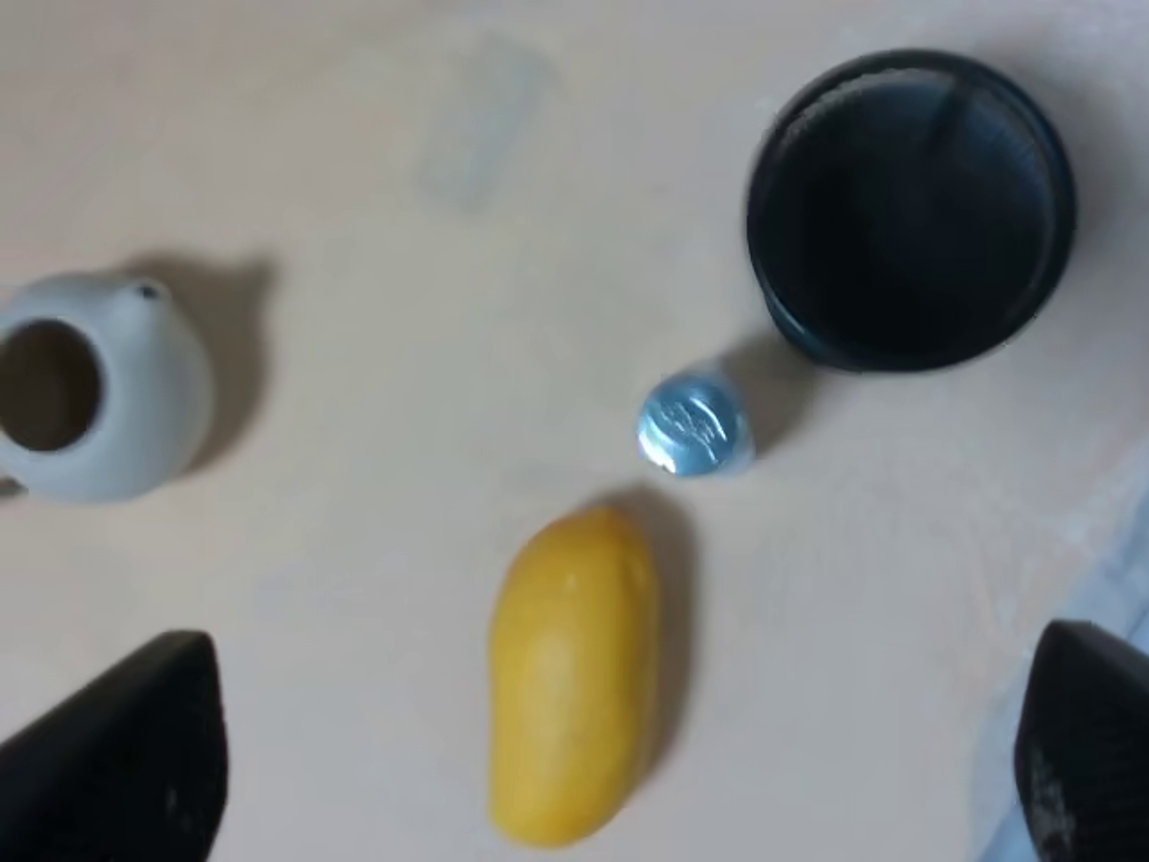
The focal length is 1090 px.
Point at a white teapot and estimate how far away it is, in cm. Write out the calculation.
Position in the image: (92, 381)
Edge pixels: (107, 275), (107, 500)
Span in pixels = 500 - 275 = 225 px
Actual span ≈ 8.3 cm
Depth = focal length * actual span / span in pixels = 1090 * 8.3 / 225 = 40.2 cm
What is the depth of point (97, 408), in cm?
40.5
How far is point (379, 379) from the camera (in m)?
0.44
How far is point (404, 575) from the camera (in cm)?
43.8
